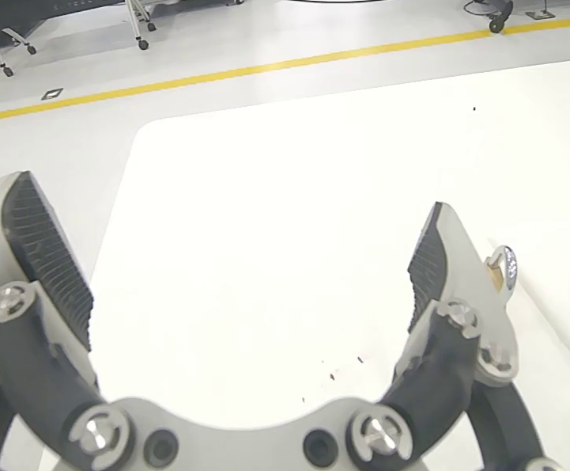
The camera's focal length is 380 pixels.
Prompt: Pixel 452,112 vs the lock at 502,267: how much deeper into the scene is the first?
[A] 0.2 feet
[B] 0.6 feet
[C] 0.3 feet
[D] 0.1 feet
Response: [B]

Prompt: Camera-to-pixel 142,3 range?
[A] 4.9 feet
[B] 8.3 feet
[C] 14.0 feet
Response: [B]

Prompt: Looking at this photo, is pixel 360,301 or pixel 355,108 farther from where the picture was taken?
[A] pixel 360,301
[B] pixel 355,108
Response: [B]

